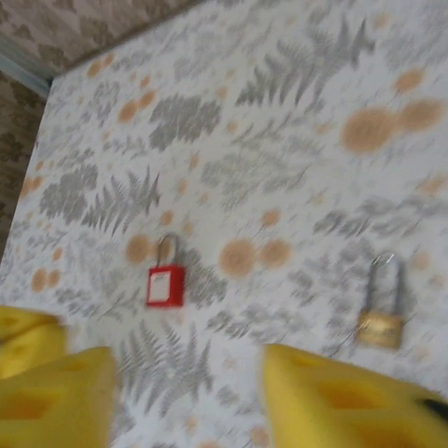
**Question:** An instruction says 'move ___ from the brass-coloured padlock @ x=379, y=327 to reach the small red padlock @ x=165, y=279' in the camera's view. Which word would make it wrong, left or right?
**Answer:** right

**Question:** Someone behind the camera is looking at the small red padlock @ x=165, y=279. Which way should they turn their head to see the brass-coloured padlock @ x=379, y=327, right or left?
**Answer:** right

**Question:** With only the camera's flash as light, would the small red padlock @ x=165, y=279 receive more flash light than the brass-coloured padlock @ x=379, y=327?
**Answer:** no

**Question:** To make the small red padlock @ x=165, y=279 as far from the camera as the brass-coloured padlock @ x=379, y=327, which way would the small red padlock @ x=165, y=279 need to move, away from the camera or toward the camera?
**Answer:** toward the camera

